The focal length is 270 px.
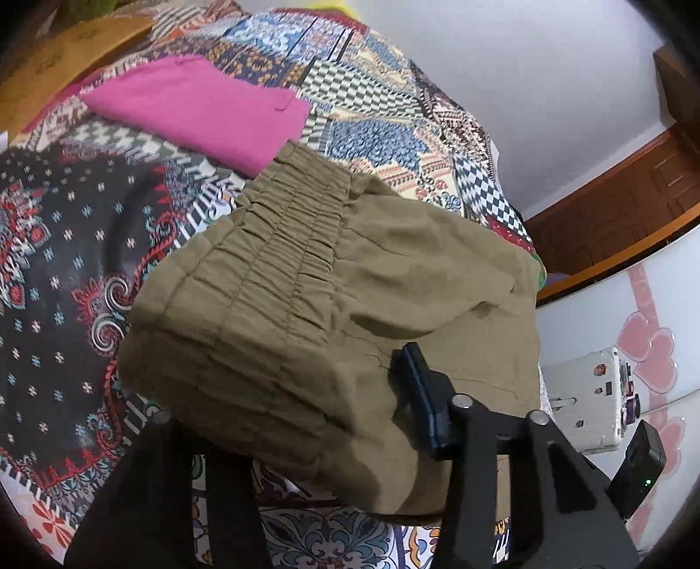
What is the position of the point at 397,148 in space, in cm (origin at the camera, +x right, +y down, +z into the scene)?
(4.9, -14.4, 26.3)

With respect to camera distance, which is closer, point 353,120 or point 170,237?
point 170,237

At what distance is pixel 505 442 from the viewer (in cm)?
6.6

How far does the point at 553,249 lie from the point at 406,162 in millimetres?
2027

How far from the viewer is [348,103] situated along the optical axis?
35.1 centimetres

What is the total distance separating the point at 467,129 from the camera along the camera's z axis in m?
0.460

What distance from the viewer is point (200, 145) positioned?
6.89 inches

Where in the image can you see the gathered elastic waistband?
[280, 245]

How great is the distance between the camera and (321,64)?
13.53 inches

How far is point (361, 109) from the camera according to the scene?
0.357 meters

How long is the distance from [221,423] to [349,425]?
0.137 ft

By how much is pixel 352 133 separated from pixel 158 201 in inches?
8.65

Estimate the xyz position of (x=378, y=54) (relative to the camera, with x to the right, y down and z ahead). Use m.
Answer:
(0.058, -0.484, 0.416)

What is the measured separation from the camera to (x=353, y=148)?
0.849 ft

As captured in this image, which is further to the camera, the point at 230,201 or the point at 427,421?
the point at 230,201

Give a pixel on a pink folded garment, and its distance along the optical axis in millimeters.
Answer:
[197,110], 180 millimeters

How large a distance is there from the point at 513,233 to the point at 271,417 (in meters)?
0.458

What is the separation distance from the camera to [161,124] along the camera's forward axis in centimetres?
15.5

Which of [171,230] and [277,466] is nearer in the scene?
[277,466]
